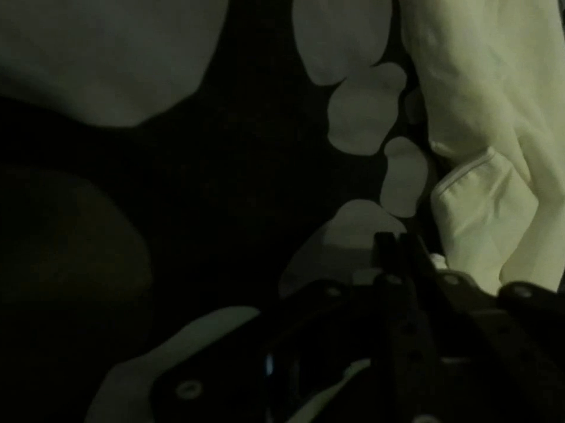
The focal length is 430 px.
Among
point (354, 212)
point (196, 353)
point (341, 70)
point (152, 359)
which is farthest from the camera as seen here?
point (354, 212)

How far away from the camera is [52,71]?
11.0cm

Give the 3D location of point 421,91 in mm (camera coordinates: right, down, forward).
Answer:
(76, -65, 230)

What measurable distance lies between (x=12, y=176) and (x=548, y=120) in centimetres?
28.2

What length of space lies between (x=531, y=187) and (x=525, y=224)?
0.078 feet

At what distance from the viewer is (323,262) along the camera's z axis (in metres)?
0.202

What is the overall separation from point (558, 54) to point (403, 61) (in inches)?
4.74

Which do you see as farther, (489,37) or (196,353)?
(489,37)

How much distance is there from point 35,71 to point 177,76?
0.038m

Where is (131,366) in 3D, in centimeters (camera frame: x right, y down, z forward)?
(-4.9, 5.1, 14.6)

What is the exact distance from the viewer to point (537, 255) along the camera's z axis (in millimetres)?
260

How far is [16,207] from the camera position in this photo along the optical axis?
4.37 inches

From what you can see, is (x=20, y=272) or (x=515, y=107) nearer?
(x=20, y=272)

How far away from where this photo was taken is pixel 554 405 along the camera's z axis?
2.70 inches

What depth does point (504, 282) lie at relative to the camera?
274 millimetres

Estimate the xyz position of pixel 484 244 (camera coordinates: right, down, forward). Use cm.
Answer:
(11.3, 1.8, 23.3)

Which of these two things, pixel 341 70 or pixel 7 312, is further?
pixel 341 70

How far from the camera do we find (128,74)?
12.3 cm

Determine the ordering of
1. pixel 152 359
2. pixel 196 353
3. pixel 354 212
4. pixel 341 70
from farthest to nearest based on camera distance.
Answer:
pixel 354 212 > pixel 341 70 > pixel 152 359 > pixel 196 353

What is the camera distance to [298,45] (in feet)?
0.525

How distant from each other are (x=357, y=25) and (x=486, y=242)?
0.455 feet

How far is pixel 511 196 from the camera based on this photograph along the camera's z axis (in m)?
0.236
